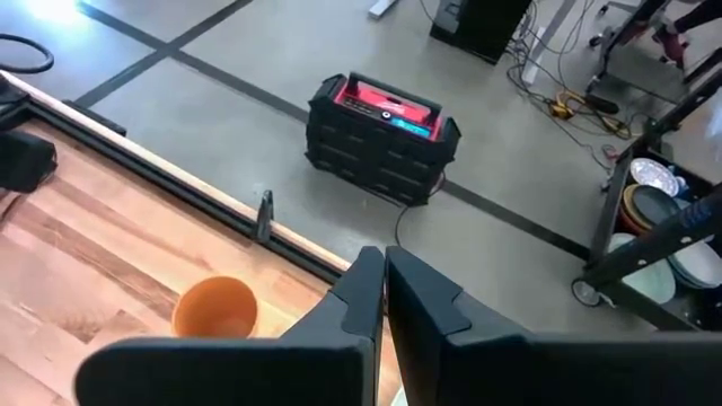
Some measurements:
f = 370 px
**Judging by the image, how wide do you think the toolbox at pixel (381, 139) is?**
51.6cm

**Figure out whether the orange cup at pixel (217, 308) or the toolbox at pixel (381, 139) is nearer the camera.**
the orange cup

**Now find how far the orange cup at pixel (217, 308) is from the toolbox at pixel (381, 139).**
99.9cm

